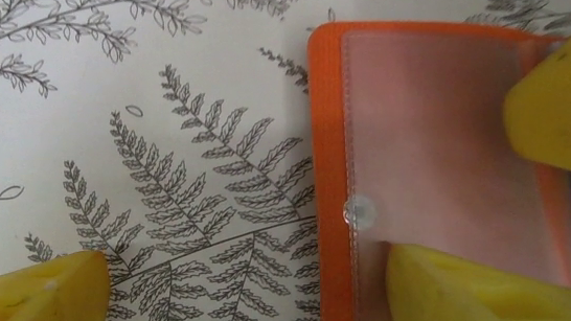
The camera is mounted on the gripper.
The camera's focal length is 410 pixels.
What is the remaining forward travel for the fingers to reach the orange card holder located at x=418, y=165? (in cm)
2.2 cm.
Looking at the image, how far left or right of the fingertips is the orange card holder? (in cm)
Right 4.6 cm.
For the tool to point directly at the orange card holder, does it move up or down in the camera picture?
Up.
